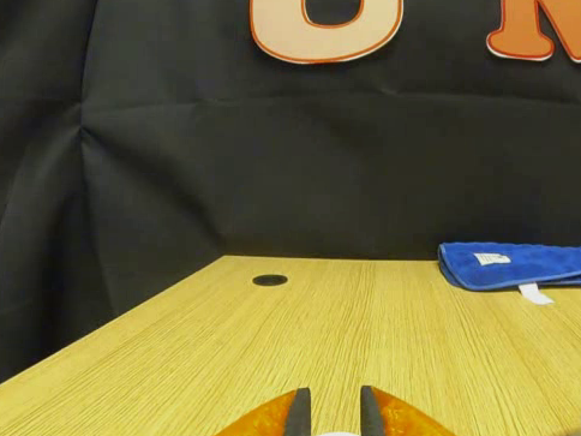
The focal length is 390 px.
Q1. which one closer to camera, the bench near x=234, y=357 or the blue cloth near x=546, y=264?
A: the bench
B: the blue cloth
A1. A

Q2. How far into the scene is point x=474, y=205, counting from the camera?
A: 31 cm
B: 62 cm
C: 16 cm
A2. B

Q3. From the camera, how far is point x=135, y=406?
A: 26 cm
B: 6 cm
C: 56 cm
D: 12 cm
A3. A

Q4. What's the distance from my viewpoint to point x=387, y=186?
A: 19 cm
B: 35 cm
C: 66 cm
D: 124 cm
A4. C

